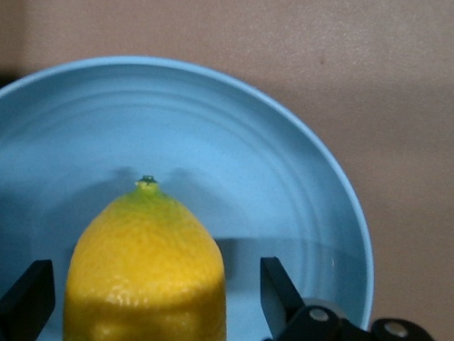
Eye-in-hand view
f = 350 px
Q: Is the blue plate located at (x=251, y=144) past the 13 cm mark from the gripper's fingertips when measured in a straight line?
A: No.
Q: To get to the lemon, must the blue plate located at (x=251, y=144) move right or left in the picture?
A: Left.
Q: To put the blue plate located at (x=251, y=144) at the lemon, which way in the frame must it move? Answer with up or down.
A: Down.
